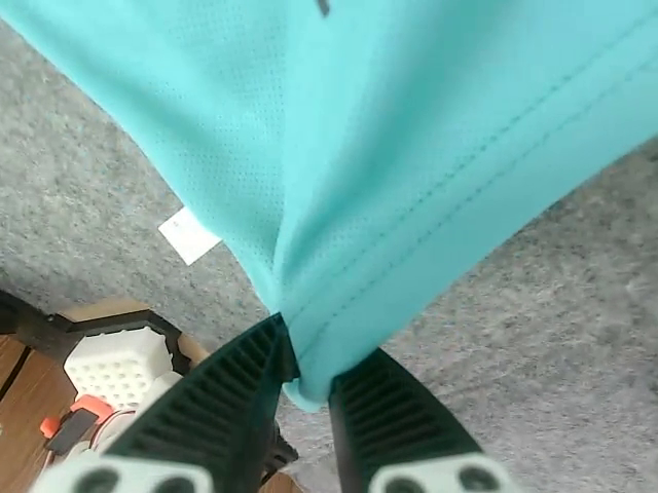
<question>Farther one, the small white tag at (188, 234) or the surface at (354, 348)?
A: the small white tag at (188, 234)
B: the surface at (354, 348)</question>
<answer>A</answer>
<question>How far back from the lens is the surface at (617, 150)?
A: 5.0 centimetres
B: 18.9 centimetres
C: 9.7 centimetres</question>
<answer>C</answer>
<question>does the surface at (325, 195) sit closer to the lens than the surface at (80, 148) does
A: Yes
B: No</question>
<answer>A</answer>
<question>Where along the depth axis is the surface at (374, 195), counting from the camera?
A: 20.7 centimetres
B: 11.1 centimetres</question>
<answer>B</answer>
